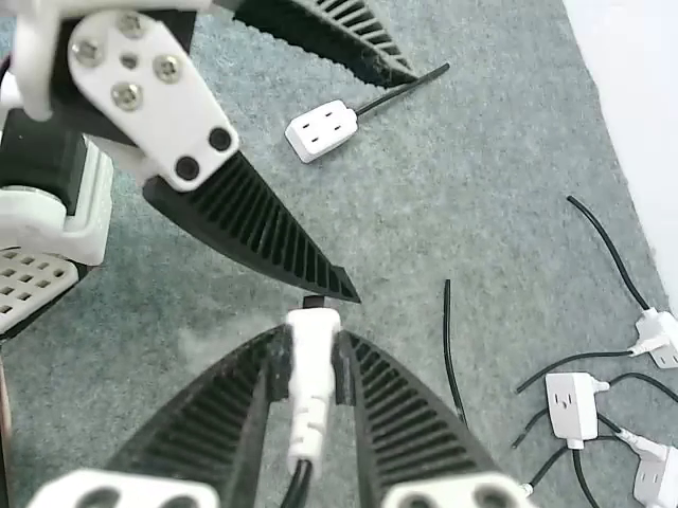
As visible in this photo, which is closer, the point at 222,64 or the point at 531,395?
the point at 222,64

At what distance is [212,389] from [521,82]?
477 millimetres

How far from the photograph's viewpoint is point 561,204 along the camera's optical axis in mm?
461

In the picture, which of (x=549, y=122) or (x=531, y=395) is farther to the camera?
(x=549, y=122)

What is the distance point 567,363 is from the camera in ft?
1.356

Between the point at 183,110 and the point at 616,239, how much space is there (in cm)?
47.8

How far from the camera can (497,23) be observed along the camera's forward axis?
0.491 m

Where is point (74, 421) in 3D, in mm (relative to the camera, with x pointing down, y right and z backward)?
(94, -155, -269)

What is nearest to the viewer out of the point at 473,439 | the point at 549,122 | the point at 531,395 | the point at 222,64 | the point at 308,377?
the point at 473,439

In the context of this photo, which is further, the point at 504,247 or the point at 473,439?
the point at 504,247

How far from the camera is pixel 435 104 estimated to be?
43.1 centimetres

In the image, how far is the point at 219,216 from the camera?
0.399 feet

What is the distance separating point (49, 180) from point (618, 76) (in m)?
0.529

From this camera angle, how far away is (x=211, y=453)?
0.083m

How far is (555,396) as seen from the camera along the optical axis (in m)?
0.382

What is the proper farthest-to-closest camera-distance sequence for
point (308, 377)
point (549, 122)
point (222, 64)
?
point (549, 122) > point (222, 64) > point (308, 377)

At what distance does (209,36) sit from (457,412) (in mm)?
340

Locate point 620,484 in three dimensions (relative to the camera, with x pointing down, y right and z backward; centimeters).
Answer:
(19.3, 22.7, -40.2)

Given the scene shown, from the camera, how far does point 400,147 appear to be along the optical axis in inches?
15.89

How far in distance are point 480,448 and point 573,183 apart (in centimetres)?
44.8

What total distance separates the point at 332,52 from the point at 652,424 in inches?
17.86

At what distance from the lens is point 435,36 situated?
453 mm

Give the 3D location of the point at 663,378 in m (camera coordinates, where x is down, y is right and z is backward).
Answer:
(0.117, 0.296, -0.452)
